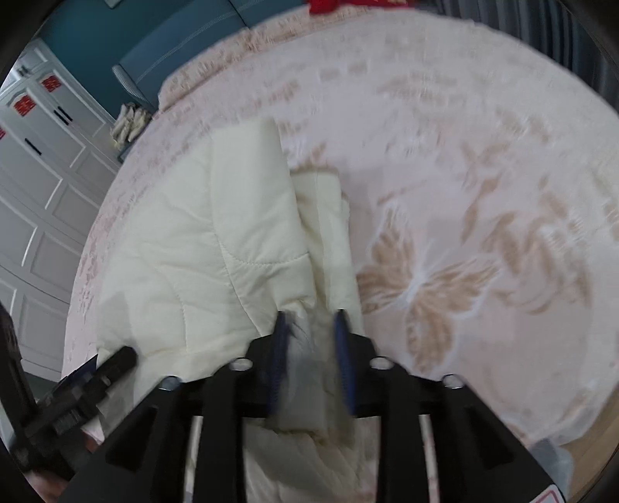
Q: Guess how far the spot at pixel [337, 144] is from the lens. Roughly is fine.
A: 0.27 m
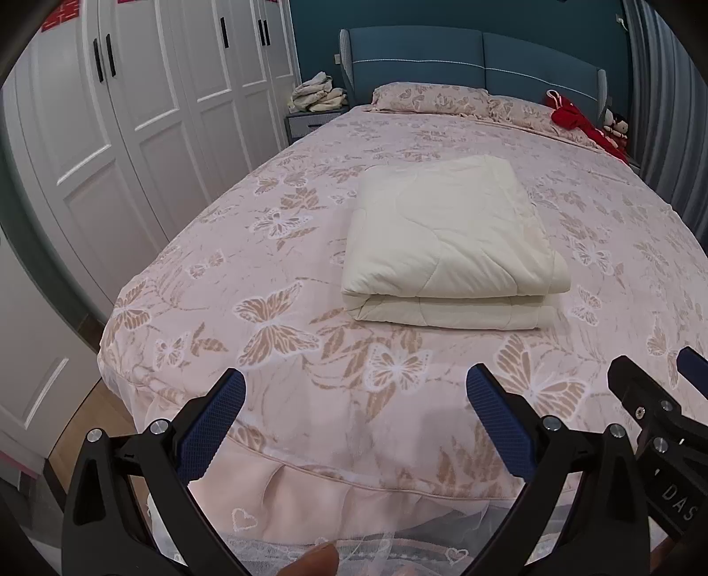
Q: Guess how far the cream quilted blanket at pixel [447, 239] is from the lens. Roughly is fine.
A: 0.25 m
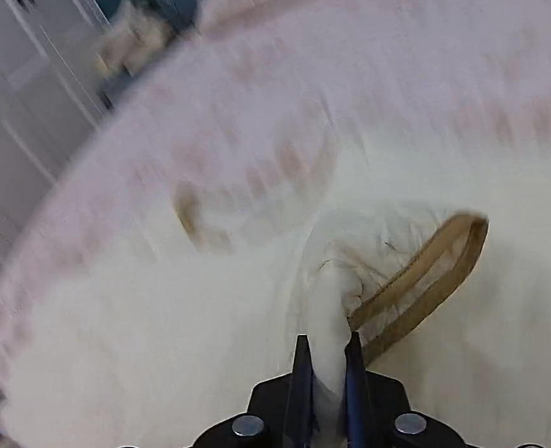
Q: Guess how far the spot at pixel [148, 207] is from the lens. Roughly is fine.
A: 0.51 m
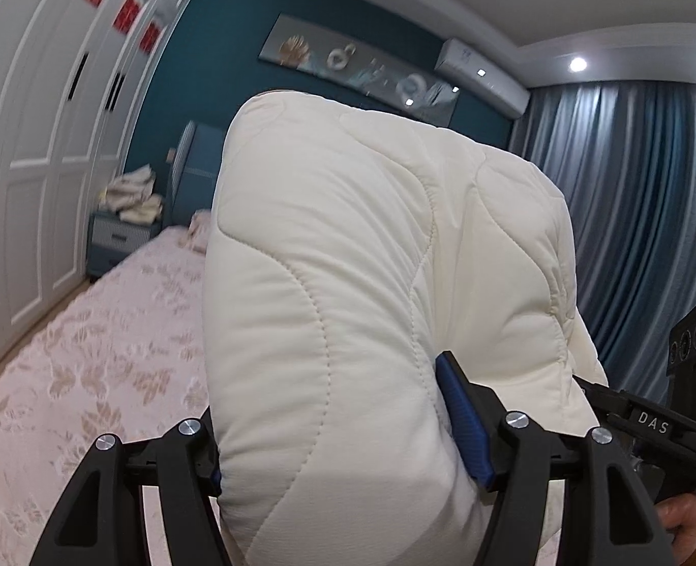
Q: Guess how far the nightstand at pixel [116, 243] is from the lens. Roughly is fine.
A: 1.42 m
